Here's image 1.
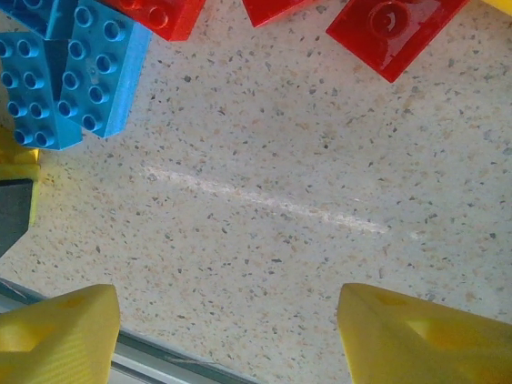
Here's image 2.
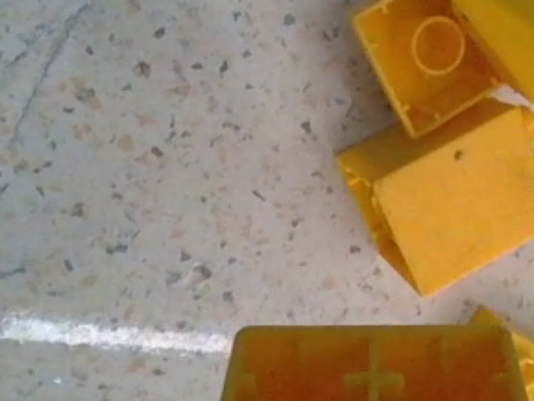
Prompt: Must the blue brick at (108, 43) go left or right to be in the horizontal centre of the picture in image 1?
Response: right

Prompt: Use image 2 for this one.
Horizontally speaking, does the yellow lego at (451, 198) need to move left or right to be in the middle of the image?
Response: left

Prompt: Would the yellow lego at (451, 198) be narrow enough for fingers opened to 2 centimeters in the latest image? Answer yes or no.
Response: No

